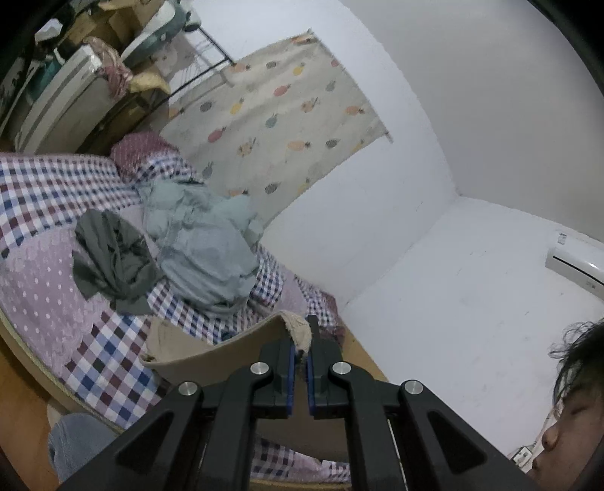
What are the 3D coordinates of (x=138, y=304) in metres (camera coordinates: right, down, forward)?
(-0.409, 0.110, 0.494)

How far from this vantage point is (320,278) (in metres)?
2.03

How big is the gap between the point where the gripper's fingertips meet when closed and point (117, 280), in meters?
0.51

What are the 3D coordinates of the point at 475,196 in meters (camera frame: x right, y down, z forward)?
(1.986, -0.736, 1.956)

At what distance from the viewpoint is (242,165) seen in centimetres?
154.9

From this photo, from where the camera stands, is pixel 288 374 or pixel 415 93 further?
pixel 415 93

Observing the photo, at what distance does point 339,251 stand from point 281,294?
30.74 inches

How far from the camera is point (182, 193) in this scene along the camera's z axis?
38.59 inches

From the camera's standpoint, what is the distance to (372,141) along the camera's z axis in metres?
1.73

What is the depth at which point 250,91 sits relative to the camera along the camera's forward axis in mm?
1356

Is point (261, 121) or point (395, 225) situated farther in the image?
point (395, 225)

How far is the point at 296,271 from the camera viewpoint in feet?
6.38

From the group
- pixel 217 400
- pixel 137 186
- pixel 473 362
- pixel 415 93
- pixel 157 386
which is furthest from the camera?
pixel 415 93

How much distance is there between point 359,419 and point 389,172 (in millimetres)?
2164

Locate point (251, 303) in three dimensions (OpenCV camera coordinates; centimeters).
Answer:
(-26.9, 24.1, 133.5)

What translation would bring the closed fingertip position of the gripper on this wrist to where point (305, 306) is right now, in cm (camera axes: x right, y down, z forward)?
(5.9, 25.9, 141.6)

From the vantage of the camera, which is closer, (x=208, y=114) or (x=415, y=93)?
(x=208, y=114)

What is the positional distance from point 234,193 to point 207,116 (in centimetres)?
63.0

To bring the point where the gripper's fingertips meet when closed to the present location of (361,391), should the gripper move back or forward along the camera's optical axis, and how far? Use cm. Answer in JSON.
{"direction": "back", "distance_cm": 6.5}

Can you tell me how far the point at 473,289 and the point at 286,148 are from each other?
5.836 feet

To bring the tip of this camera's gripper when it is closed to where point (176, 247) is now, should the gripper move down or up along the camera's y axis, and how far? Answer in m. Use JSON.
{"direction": "up", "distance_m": 0.092}

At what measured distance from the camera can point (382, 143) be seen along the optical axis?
1.76 metres

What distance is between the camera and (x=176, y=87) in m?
1.16

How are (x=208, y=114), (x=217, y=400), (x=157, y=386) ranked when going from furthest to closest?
(x=208, y=114)
(x=157, y=386)
(x=217, y=400)

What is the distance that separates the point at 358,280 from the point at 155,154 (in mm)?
1920

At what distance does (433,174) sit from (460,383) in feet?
6.47

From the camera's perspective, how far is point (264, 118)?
1461mm
